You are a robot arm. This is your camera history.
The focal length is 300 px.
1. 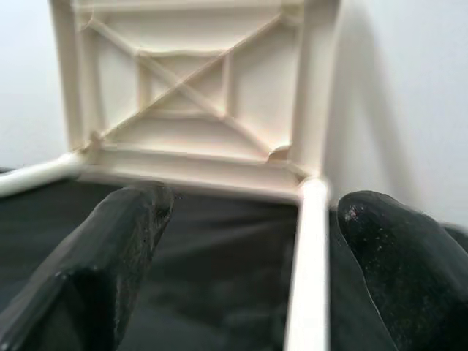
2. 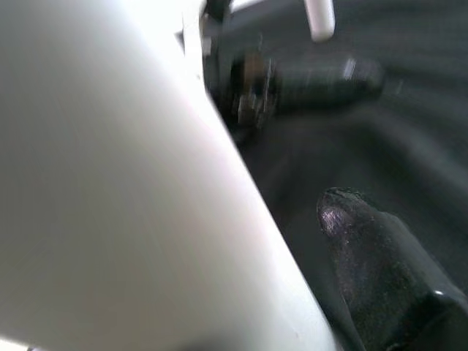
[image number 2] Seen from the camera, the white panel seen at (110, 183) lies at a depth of 5 cm.
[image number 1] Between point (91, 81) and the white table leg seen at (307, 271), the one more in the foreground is the white table leg seen at (307, 271).
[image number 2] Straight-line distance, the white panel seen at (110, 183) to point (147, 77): 2 cm.
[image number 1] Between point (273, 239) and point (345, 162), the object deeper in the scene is point (345, 162).
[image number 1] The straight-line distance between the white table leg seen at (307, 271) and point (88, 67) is 51 cm.
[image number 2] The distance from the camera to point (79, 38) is 5 cm.
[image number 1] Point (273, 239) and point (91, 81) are 43 cm apart.
